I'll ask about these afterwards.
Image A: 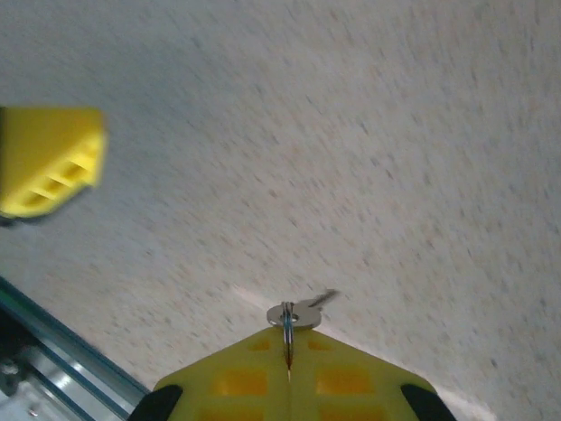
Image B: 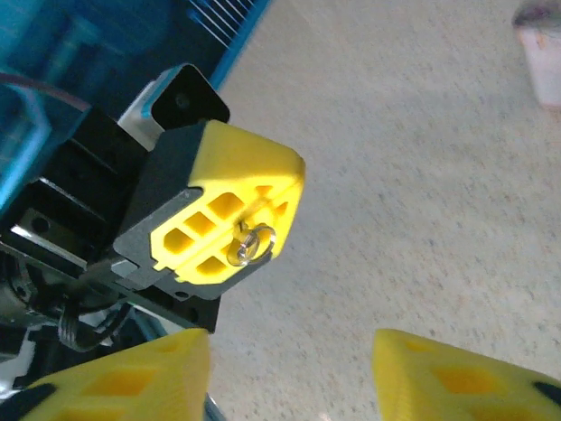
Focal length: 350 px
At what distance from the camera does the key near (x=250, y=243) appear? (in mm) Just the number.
134

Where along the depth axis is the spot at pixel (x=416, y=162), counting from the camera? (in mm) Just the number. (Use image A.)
203

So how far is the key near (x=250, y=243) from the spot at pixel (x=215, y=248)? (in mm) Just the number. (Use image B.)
14

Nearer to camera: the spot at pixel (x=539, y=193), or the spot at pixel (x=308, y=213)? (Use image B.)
spot at pixel (x=539, y=193)

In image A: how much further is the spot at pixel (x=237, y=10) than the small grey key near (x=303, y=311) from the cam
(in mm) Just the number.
165

